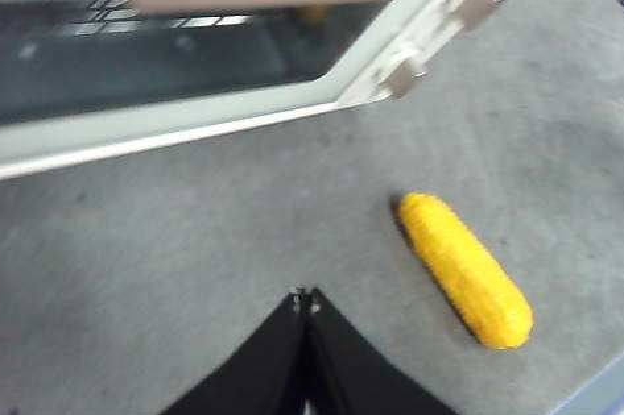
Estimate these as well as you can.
(1) The corn at (462, 270), left or right of the fingertips, and how much in inches?
Solution: Right by 4.4 inches
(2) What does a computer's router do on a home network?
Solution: Directs data between devices and the internet
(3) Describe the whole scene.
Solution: A yellow, corn-shaped object lies on a grey surface towards the right. A pale-framed object with a dark, shiny panel crosses the top of the view. Dark gripper tips point up from the bottom edge.
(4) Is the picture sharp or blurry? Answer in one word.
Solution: Blurry
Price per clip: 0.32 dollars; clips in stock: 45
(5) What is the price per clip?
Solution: Each clip costs 0.32 dollars.
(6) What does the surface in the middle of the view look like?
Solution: A plain grey surface
